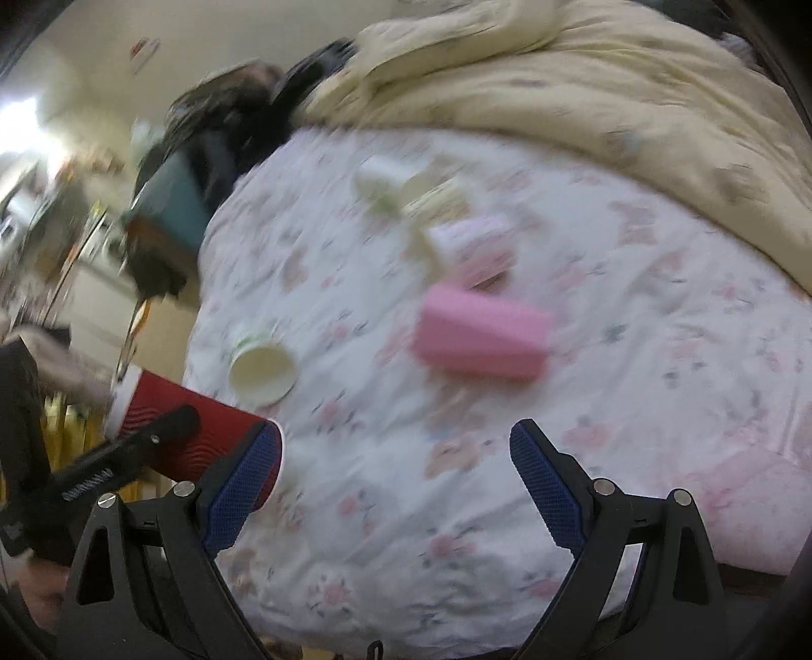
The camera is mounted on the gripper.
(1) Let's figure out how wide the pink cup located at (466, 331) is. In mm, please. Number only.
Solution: 59
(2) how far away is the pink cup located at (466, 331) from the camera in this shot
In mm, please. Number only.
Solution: 214
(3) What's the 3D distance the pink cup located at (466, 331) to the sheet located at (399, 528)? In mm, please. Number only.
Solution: 159
